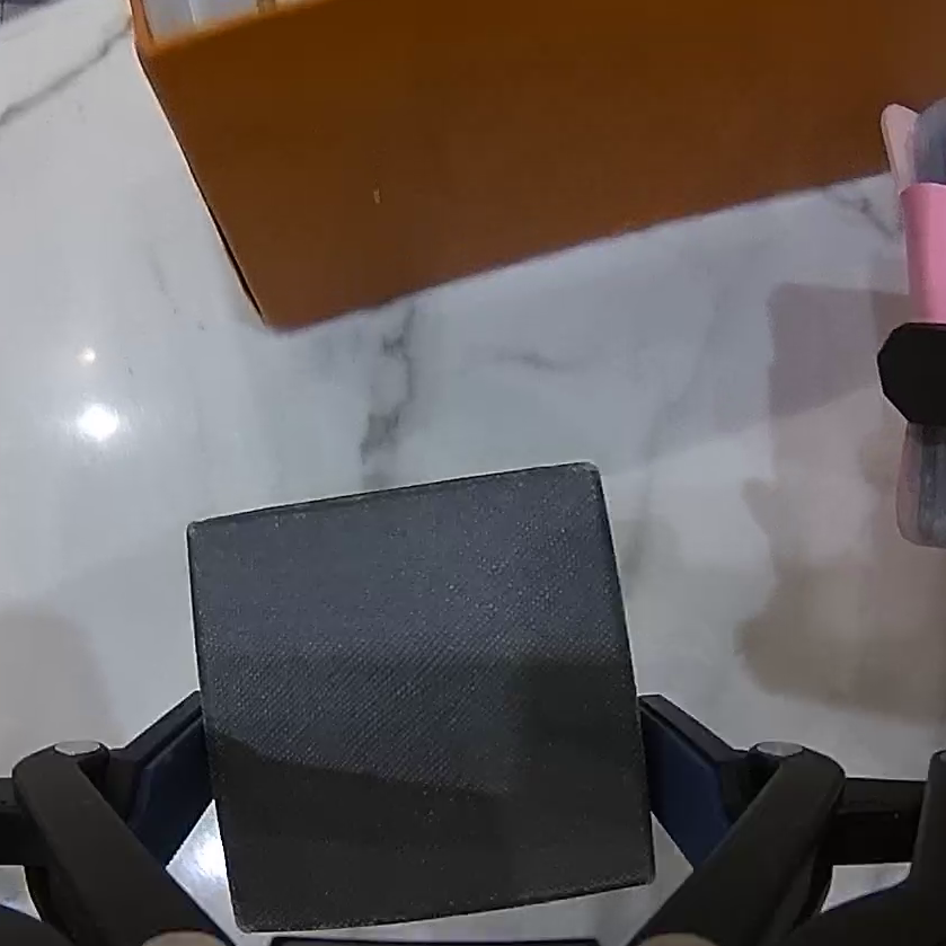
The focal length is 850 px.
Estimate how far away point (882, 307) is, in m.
0.24
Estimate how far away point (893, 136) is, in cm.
17.0
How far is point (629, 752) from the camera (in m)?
0.12
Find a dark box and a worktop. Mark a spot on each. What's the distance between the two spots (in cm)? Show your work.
Dark box: at (416, 691), depth ≈ 12.1 cm
Worktop: at (5, 342), depth ≈ 25.4 cm
Difference across the image ≈ 16.4 cm
Depth difference = 25.4 - 12.1 = 13.3 cm
Straight-line distance = √(difference across the image² + depth difference²) = √(16.4² + 13.3²) = 21.1 cm
